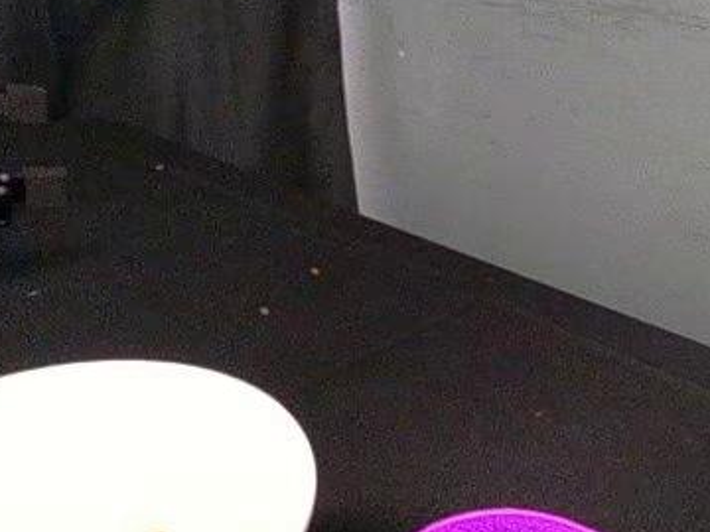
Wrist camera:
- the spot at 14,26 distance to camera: 0.842 metres
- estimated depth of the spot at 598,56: 0.736 metres
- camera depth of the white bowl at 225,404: 0.258 metres
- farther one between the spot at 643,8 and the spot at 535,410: the spot at 643,8
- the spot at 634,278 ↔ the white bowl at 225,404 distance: 0.618 metres
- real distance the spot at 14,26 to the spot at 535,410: 0.710 metres
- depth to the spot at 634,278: 0.778 metres
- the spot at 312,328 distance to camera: 0.453 metres
